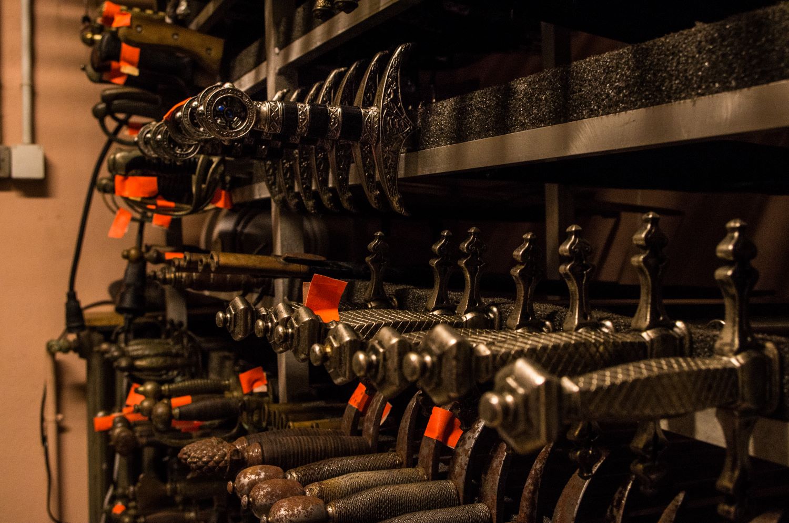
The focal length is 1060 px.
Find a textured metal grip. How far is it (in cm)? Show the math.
Location: (651, 389)
Opposite edges: (559, 401), (736, 378)
Size in pixels = √((736 − 559)² + (401 − 378)²) = 178 px
Physical size ≈ 9.0 cm
Depth = focal length × physical size / size in pixels = 1060 × 9.0 / 178 = 53.6 cm
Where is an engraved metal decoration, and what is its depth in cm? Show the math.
Location: (392, 129)
Opposite edges: (392, 208), (400, 45)
Size in pixels = √((400 − 392)² + (208 − 45)²) = 163 px
Physical size ≈ 12.6 cm
Depth = focal length × physical size / size in pixels = 1060 × 12.6 / 163 = 81.9 cm
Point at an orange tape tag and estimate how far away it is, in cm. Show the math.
Location: (325, 297)
Opposite edges: (324, 276), (326, 322)
Size in pixels = √((326 − 324)² + (322 − 276)²) = 46 px
Physical size ≈ 3.3 cm
Depth = focal length × physical size / size in pixels = 1060 × 3.3 / 46 = 76.0 cm
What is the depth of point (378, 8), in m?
0.821
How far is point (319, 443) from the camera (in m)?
0.833
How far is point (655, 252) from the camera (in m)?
0.619
